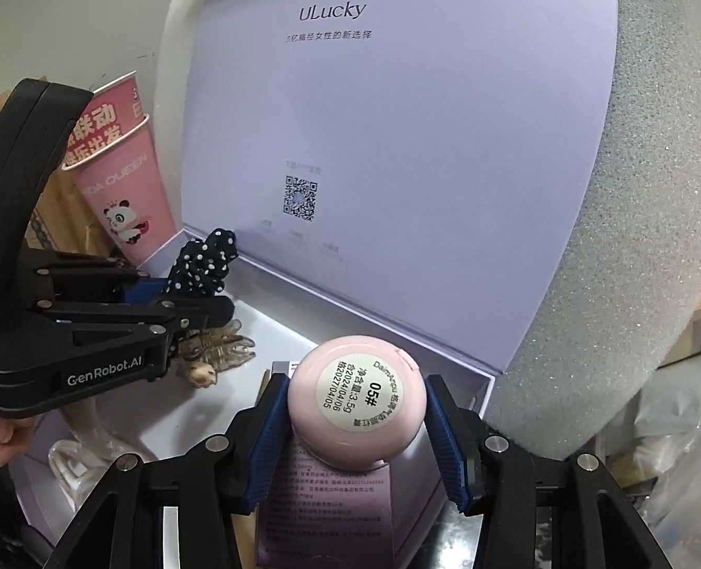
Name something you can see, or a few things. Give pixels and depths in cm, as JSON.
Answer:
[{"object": "pink compact", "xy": [357, 402], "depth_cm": 10.1}]

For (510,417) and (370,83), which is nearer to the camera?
(370,83)

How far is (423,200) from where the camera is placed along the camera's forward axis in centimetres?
11.5

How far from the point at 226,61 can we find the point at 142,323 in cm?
14.6

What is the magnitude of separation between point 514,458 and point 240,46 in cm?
21.2

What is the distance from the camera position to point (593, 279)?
3.60 inches

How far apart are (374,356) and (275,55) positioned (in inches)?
5.70

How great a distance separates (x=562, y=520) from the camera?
0.050 meters

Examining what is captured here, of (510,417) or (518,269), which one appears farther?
(510,417)

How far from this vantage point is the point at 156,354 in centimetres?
11.1

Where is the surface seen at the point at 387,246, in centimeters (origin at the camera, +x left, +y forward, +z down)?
(-1.5, 13.1, -1.6)

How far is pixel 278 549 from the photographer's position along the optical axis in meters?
0.083

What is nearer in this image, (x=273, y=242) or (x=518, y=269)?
(x=518, y=269)

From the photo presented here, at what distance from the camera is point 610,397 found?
0.316ft

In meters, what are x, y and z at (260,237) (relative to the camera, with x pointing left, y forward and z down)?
(0.049, 0.170, -0.026)

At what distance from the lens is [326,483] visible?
0.102 meters

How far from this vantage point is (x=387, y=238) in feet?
0.425

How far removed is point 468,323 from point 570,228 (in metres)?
0.056
